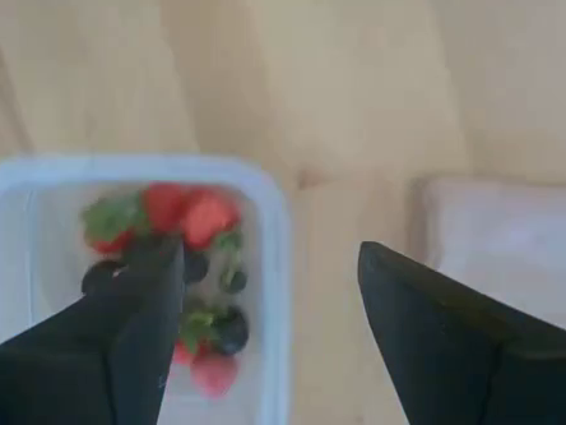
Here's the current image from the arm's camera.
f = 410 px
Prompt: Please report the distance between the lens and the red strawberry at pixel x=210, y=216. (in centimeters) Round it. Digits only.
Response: 21

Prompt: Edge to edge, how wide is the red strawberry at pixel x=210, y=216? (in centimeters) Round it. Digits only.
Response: 3

